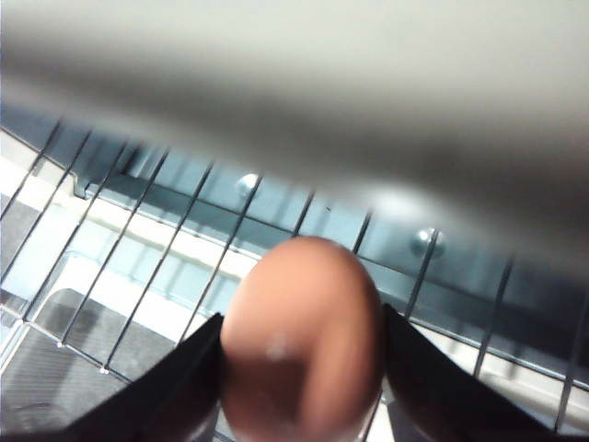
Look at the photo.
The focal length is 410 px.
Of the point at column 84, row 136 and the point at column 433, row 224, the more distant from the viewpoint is the point at column 84, row 136.
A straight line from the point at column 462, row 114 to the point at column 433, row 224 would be 0.050 m long.
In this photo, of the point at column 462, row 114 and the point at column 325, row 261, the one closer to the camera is the point at column 325, row 261.
